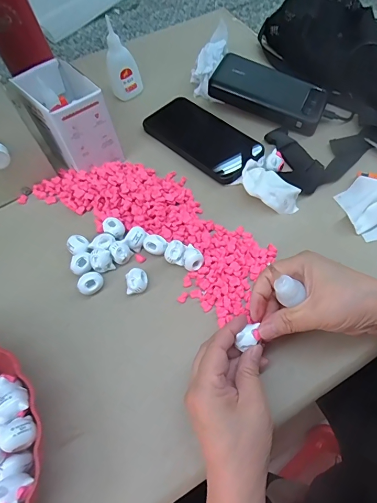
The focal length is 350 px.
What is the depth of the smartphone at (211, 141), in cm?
45.7
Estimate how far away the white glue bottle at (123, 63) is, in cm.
48.4
